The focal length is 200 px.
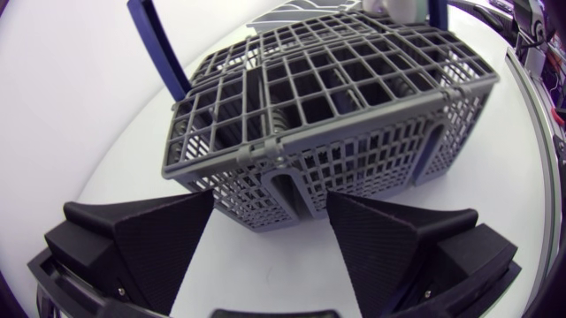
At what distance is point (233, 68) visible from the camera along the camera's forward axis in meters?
0.144

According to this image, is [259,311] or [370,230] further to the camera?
[259,311]

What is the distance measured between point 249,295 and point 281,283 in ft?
0.108

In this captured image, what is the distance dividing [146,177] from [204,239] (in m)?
0.182

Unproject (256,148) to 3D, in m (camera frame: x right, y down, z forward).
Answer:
(-0.008, 0.002, 0.090)

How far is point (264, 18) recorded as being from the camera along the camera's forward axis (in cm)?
48.4

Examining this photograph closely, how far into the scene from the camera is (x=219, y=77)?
140 millimetres

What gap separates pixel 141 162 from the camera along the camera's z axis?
32.5cm

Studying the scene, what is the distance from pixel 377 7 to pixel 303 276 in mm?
259

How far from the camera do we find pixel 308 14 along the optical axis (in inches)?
16.28

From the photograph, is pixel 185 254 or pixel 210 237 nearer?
pixel 185 254

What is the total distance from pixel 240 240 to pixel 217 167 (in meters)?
0.129

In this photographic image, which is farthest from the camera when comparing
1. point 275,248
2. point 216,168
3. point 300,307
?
point 275,248

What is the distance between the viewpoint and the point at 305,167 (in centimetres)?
10.6

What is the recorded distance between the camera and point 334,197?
96 millimetres

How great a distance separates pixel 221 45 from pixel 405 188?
63.3cm

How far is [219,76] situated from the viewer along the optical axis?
0.463 ft

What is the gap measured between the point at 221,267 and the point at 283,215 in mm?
90

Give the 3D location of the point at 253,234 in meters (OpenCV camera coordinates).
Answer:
(-0.021, 0.089, 0.182)

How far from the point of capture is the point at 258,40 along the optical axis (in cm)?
16.4

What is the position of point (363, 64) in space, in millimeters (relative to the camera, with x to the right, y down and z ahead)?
(52, -46, 103)

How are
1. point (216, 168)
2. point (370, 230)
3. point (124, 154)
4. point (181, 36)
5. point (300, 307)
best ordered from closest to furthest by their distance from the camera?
point (370, 230) → point (216, 168) → point (300, 307) → point (124, 154) → point (181, 36)

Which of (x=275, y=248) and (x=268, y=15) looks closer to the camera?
(x=275, y=248)
